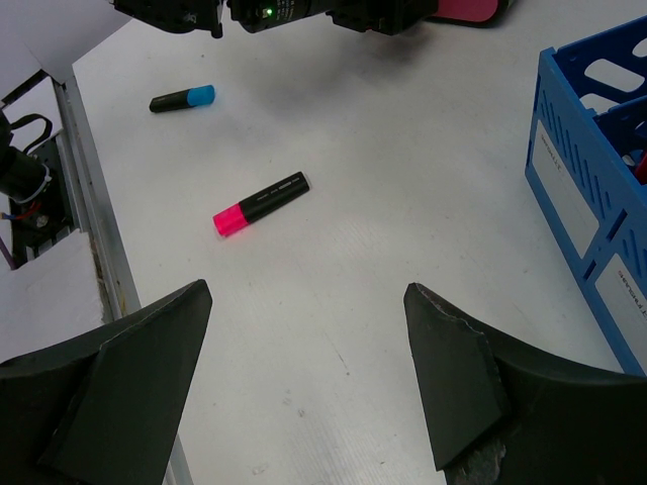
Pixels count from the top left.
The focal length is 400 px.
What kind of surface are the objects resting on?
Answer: They are on a flat, whitish tabletop with a few marks on it.
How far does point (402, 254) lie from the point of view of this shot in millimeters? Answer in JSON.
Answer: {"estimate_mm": 341}
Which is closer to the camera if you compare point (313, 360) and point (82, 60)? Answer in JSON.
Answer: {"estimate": "point (313, 360)"}
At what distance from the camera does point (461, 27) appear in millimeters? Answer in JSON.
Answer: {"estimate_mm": 433}
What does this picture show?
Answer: Two black markers, one with a pink end and one with a blue end, lie on a pale tabletop near blue plastic bins, with dark gripper fingers in the foreground and some dark equipment at the top.
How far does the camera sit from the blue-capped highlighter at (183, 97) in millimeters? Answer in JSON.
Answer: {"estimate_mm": 529}
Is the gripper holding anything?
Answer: No, the gripper's fingers are open with nothing between them.
